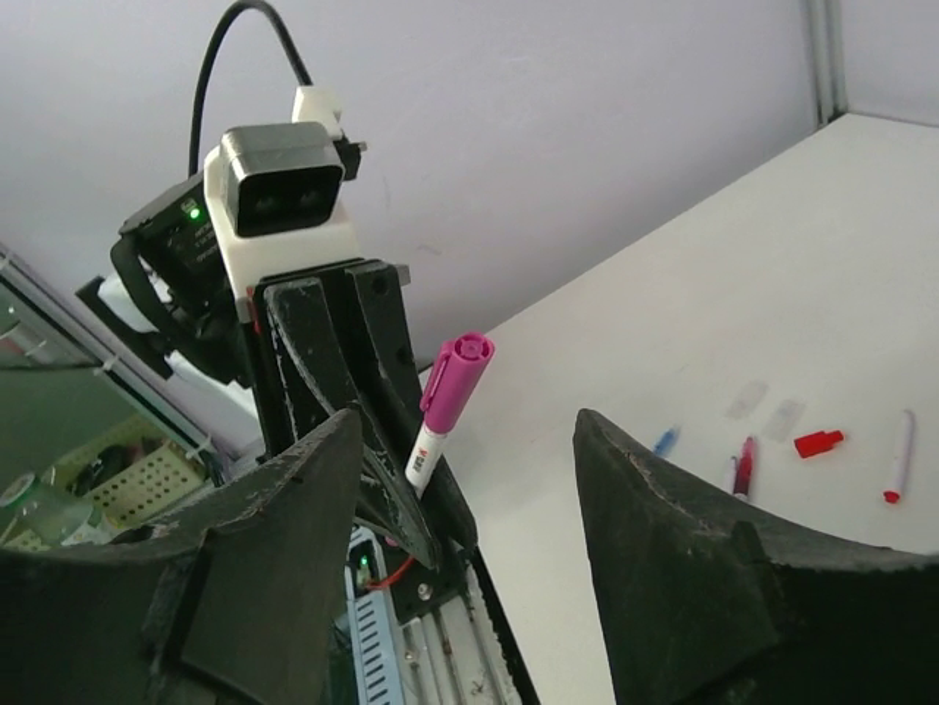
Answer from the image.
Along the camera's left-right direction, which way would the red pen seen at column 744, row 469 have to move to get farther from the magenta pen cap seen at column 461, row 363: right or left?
Right
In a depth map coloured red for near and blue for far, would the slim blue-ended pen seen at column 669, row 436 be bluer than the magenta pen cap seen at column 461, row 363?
Yes
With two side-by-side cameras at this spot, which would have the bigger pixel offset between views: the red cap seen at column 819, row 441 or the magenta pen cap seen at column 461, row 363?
The magenta pen cap
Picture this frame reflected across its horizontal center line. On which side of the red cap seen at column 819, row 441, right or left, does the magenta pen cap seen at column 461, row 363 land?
Left
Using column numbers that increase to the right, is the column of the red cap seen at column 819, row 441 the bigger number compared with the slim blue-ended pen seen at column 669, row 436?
Yes
